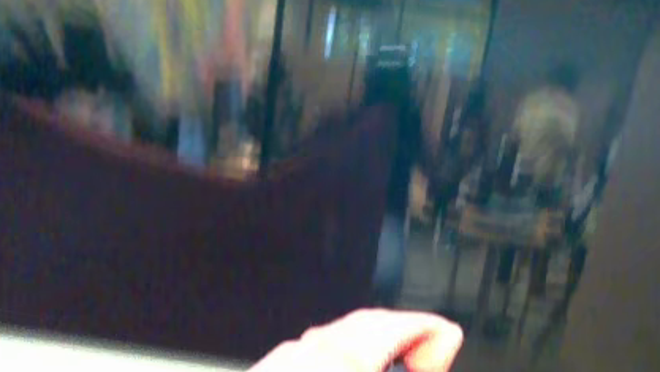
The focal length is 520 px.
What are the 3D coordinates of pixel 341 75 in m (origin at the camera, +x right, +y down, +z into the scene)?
(0.009, -0.077, 0.364)

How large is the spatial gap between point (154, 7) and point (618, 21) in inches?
12.59

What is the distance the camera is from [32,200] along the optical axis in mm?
390

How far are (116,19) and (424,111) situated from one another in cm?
22.3

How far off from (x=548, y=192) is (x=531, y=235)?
0.03 metres

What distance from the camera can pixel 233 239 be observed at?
15.12 inches

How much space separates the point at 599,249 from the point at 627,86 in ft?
0.39

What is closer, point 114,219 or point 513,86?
point 513,86

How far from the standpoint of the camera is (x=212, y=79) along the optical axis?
14.55 inches

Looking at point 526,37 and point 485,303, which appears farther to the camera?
point 485,303

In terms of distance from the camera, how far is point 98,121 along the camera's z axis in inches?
14.88

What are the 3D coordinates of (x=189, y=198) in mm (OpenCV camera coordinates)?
(-102, 10, 382)

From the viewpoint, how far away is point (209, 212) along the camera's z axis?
382 millimetres

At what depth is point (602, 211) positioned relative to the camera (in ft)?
1.20

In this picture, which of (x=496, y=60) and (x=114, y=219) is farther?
(x=114, y=219)

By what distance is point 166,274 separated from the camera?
0.39 metres

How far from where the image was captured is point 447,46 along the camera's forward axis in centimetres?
35.7

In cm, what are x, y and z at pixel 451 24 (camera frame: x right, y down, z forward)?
(8.5, -11.1, 35.5)

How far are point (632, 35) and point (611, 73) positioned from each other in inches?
1.12

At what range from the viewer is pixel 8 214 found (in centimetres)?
39.3

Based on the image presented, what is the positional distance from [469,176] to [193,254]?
0.21 m
